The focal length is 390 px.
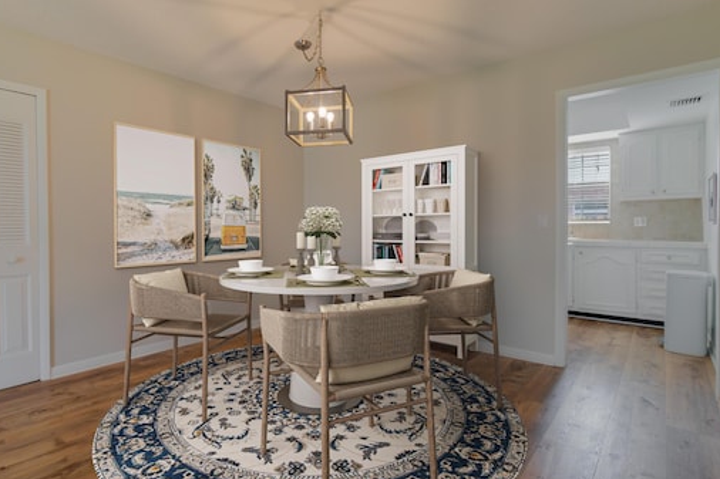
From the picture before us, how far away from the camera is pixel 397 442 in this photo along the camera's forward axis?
6.79ft

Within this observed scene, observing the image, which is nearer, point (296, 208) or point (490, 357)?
point (490, 357)

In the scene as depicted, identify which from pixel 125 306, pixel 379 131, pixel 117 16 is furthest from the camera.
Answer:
pixel 379 131

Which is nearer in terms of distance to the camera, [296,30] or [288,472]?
[288,472]

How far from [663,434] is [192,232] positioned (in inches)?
146

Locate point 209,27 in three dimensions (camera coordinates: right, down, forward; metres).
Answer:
(-1.08, -1.51, 2.68)

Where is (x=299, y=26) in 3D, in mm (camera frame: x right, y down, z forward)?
(-437, -1505, 2716)

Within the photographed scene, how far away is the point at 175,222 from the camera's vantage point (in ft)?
11.6

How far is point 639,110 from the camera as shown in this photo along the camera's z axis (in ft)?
14.5

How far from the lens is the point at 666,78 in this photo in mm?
2974

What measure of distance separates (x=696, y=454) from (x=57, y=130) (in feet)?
14.6

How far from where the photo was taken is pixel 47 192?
275cm

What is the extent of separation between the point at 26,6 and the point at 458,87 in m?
3.40

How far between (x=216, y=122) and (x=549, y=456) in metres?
3.79

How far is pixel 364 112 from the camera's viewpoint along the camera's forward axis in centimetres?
437

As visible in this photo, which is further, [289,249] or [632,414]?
[289,249]

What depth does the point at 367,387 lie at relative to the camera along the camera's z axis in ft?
5.27

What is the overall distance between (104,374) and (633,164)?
6.26 meters

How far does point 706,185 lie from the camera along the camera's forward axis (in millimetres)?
4539

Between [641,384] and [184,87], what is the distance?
4481mm

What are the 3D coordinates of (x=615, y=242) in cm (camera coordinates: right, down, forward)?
(302, 3, 501)

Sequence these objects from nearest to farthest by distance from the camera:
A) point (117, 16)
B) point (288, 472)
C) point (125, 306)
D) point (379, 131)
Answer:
point (288, 472) < point (117, 16) < point (125, 306) < point (379, 131)

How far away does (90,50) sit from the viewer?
2946 millimetres
